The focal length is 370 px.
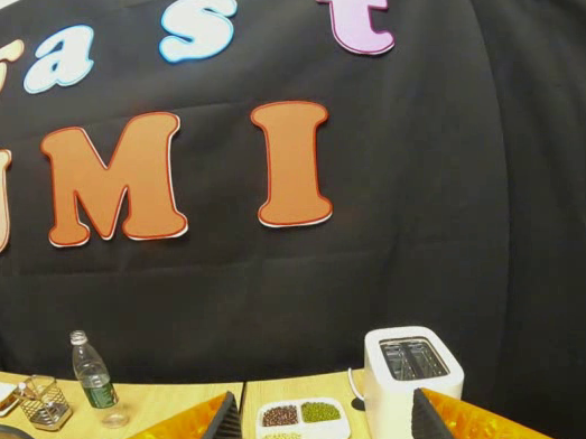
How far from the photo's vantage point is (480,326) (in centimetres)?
82.1

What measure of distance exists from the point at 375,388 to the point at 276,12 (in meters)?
0.928

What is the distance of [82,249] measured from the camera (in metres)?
0.733

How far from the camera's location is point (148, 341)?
0.756 meters

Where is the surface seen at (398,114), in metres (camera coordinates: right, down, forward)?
(0.246, -0.287, 0.794)

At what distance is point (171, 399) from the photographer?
63.1cm

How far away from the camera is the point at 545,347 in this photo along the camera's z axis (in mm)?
663

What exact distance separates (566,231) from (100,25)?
1.302 meters

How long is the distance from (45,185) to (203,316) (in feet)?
1.742

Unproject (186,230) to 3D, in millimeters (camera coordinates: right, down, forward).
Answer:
(-232, 24, 756)

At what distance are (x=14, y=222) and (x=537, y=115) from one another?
134.0cm

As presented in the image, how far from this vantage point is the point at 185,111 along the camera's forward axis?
748 millimetres

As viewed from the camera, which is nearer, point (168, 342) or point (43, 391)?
point (43, 391)

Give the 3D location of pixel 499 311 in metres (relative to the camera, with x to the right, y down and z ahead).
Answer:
(0.556, 0.279, 0.822)

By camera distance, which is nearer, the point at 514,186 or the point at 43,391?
the point at 43,391

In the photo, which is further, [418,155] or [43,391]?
[418,155]

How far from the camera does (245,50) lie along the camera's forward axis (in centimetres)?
75.6

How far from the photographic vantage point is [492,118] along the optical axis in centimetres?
80.9

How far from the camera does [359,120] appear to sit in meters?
0.786

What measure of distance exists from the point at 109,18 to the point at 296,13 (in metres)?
0.502

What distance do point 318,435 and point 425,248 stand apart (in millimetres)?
535
